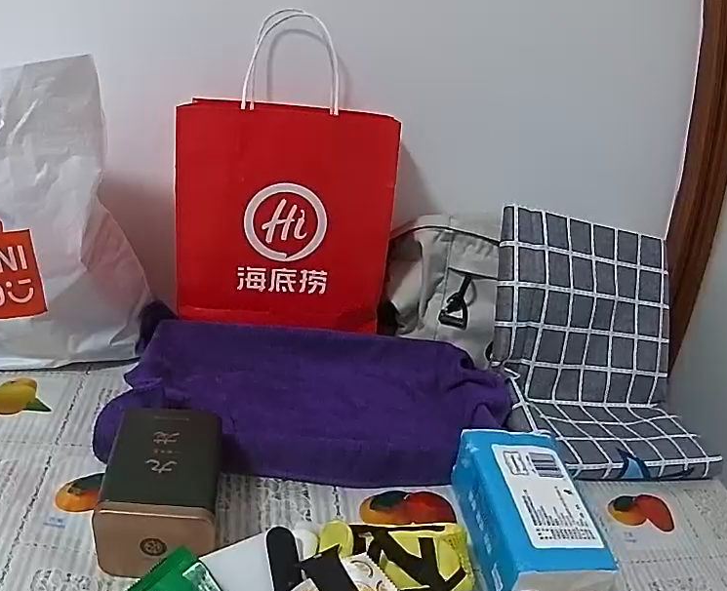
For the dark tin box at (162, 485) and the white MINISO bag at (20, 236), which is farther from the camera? white MINISO bag
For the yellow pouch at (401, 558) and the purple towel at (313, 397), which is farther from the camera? purple towel
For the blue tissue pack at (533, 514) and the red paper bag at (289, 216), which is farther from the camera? red paper bag
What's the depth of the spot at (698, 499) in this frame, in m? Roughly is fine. 0.56
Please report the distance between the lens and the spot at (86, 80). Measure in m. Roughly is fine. 0.47
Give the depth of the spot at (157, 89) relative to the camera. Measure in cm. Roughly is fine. 65
